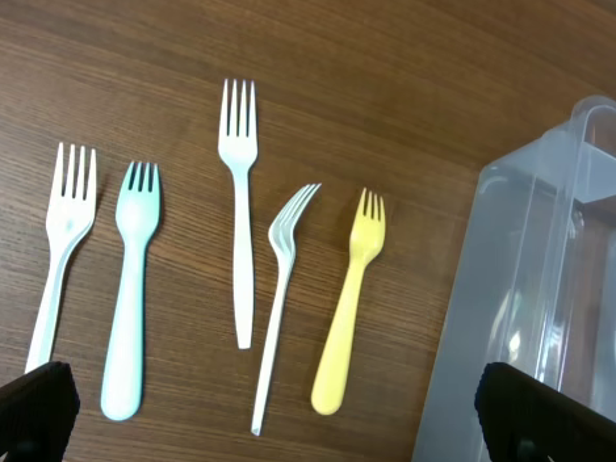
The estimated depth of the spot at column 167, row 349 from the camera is 25.9 cm.
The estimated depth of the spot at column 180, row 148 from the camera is 28.4 cm.
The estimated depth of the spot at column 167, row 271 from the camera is 26.7 cm.
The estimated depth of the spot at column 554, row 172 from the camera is 27.6 cm.
